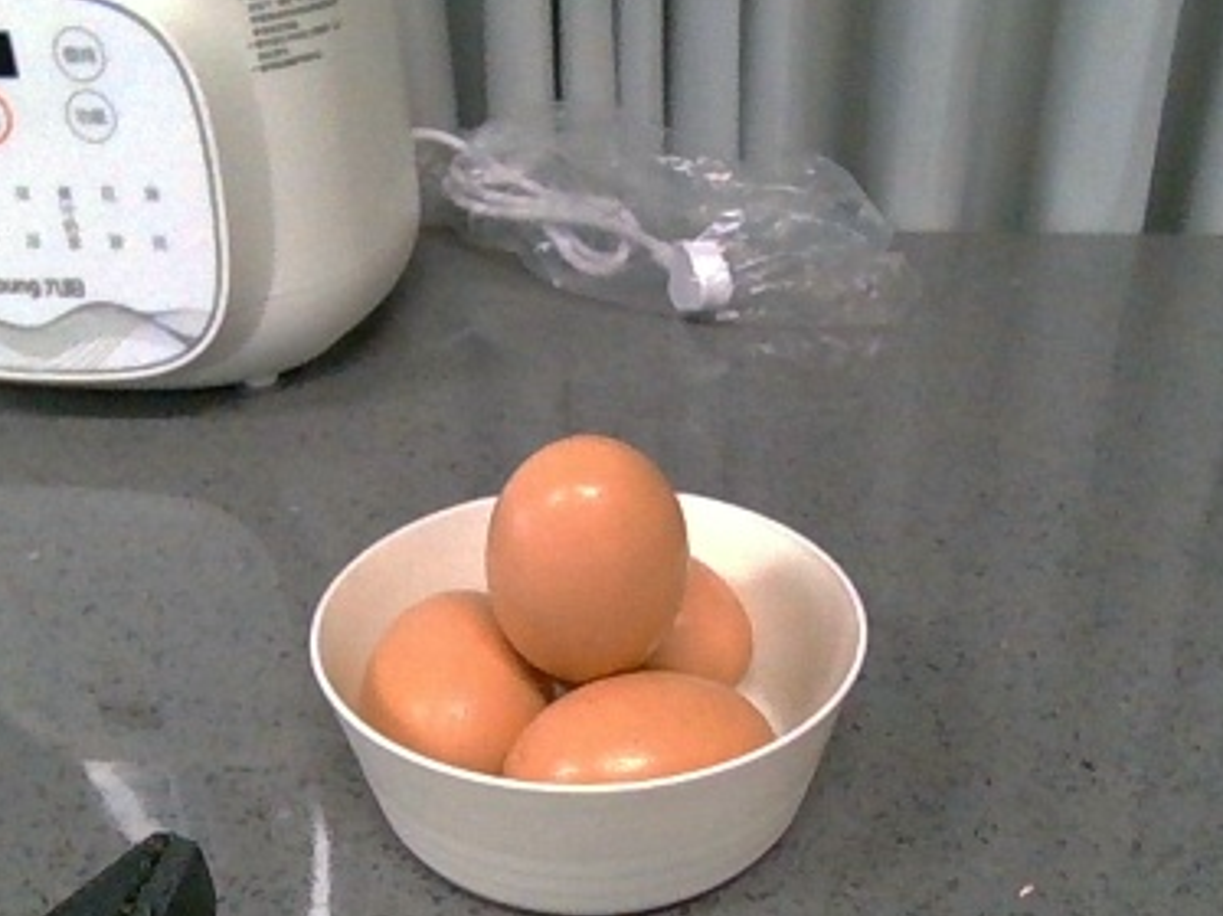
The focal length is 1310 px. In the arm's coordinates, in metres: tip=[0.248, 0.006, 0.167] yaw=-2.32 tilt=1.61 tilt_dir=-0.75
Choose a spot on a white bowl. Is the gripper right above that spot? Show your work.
White bowl: at (593, 822)
Spot straight below the gripper: below the image
Gap right in the image ≈ -0.014 m
Gap up in the image ≈ 0.109 m
Image right, in the arm's axes = (cos(yaw), sin(yaw)) = (cos(-2.32), sin(-2.32)) = (-0.681, -0.732)
Image up, in the arm's axes = (-sin(yaw), cos(yaw)) = (0.732, -0.681)
Move = gap right * image right + gap up * image up = -0.014 * (-0.681, -0.732) + 0.109 * (0.732, -0.681) = (0.089, -0.064) m
Goal = tip + move = (0.248, 0.006) + (0.089, -0.064) = (0.337, -0.058) m
Distance to move = sqrt(0.089^2 + (-0.064)^2) = 0.110 m
Lined up (within 0.02 m)? 0.110 >= 0.02, so no
